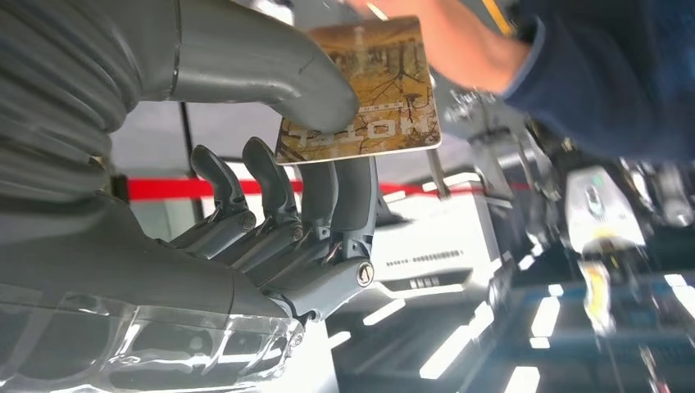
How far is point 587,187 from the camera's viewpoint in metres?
1.572

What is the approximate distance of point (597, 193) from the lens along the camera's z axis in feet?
5.093

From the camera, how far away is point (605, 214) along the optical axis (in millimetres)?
1536

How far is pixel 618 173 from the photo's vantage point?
1.547 m

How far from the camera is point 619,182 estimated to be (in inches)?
60.28

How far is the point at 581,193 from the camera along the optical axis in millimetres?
1586

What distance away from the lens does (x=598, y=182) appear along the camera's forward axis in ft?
5.074

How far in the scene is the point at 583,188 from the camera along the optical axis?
157.8cm

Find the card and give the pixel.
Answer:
(360, 89)
